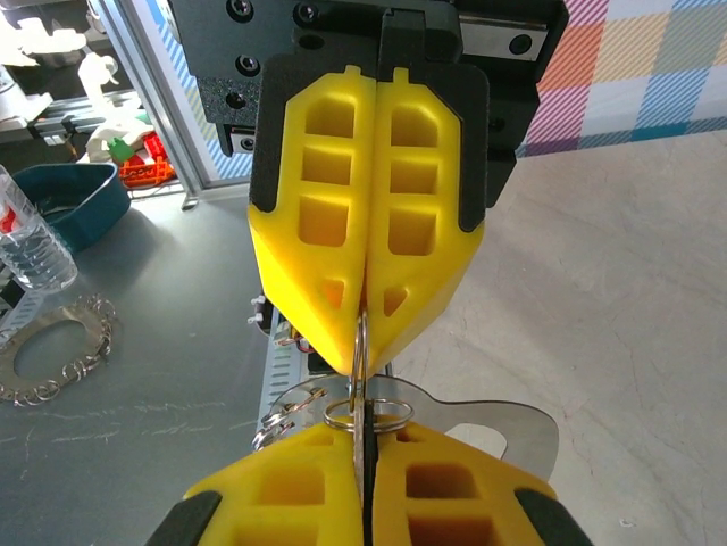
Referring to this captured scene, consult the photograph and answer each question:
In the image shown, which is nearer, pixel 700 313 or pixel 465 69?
pixel 465 69

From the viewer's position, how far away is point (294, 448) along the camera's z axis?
7.6 cm

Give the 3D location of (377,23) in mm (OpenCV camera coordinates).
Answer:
(5, -63, 111)

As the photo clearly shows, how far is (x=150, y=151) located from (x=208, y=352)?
1.717 feet

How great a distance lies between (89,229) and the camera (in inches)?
25.88

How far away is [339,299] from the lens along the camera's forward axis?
91mm

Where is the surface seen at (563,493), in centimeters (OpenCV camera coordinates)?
(16.5, 17.5, 35.4)

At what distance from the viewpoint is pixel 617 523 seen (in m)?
0.334

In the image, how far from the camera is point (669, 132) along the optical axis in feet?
2.417

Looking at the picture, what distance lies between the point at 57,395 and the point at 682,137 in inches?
35.99

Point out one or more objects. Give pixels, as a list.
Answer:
- flat silvery key (506, 433)
- thin wire keyring (369, 414)

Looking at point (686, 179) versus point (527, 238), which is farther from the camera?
point (686, 179)

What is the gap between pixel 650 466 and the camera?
35.8 centimetres

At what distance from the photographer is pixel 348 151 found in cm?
9.5

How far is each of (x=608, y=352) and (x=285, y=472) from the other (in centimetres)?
44.9

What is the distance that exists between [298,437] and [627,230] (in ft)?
1.925

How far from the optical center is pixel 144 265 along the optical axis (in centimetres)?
63.5

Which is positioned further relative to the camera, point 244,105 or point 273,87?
point 244,105
